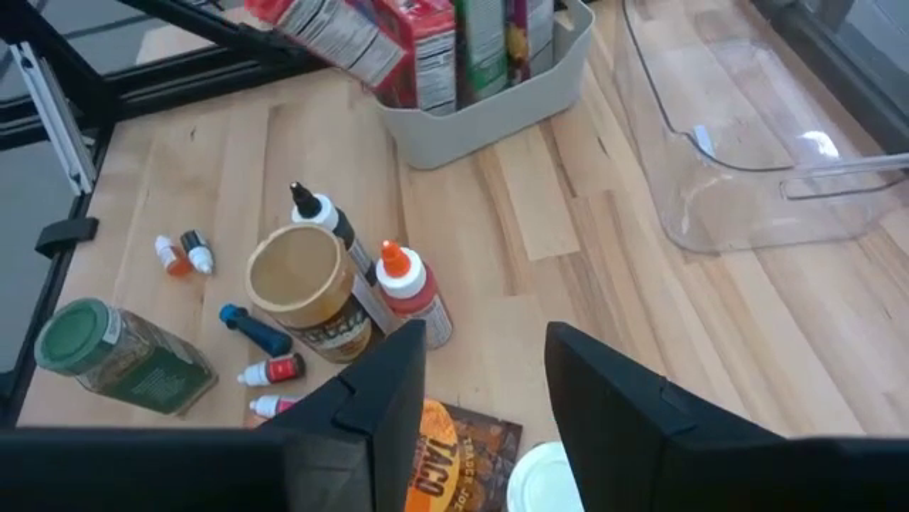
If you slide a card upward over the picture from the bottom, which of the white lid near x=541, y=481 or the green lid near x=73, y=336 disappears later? the green lid
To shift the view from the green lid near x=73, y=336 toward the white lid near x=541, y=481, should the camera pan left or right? right
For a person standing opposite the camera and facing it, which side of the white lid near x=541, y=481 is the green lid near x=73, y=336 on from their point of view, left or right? right
